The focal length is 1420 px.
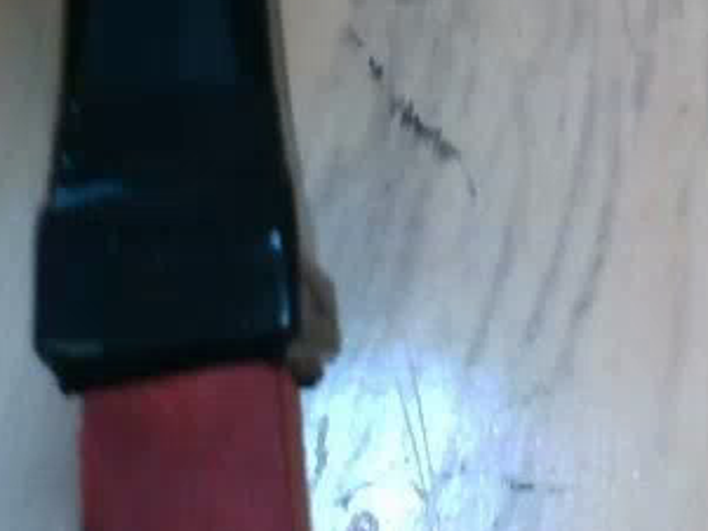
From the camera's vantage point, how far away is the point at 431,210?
256mm

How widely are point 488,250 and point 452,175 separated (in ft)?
0.05

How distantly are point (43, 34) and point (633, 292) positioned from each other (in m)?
0.12

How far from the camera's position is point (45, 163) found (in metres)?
0.25

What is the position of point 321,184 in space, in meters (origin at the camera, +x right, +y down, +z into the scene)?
(-0.006, -0.015, 0.255)

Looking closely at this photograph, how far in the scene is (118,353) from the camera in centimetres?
14.3

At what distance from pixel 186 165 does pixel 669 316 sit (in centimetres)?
12.9

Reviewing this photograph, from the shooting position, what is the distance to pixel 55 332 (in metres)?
0.14

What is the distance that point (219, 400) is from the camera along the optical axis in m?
0.14

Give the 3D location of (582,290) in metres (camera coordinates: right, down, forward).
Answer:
(0.040, 0.004, 0.254)

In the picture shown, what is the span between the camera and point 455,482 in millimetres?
243

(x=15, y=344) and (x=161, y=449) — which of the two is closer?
(x=161, y=449)

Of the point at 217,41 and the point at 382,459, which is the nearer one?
the point at 217,41

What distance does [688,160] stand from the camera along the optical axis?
261mm

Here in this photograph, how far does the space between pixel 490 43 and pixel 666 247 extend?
0.161ft

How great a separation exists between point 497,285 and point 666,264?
0.099 feet

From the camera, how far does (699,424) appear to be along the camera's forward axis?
249 mm

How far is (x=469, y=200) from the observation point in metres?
0.26

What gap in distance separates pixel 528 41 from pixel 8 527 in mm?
127

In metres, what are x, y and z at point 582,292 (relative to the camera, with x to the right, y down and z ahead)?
(0.040, 0.005, 0.253)
